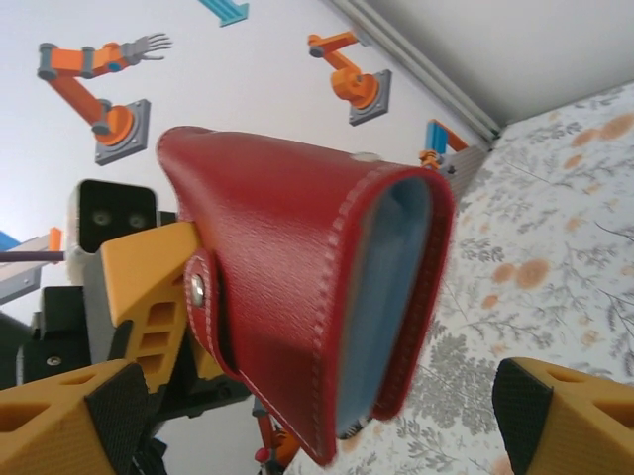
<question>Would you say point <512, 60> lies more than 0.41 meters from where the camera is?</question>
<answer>yes</answer>
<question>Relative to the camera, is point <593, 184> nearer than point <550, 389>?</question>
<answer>no</answer>
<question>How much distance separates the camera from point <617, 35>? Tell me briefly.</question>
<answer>The distance between the lens and point <617, 35> is 0.498 meters.</answer>
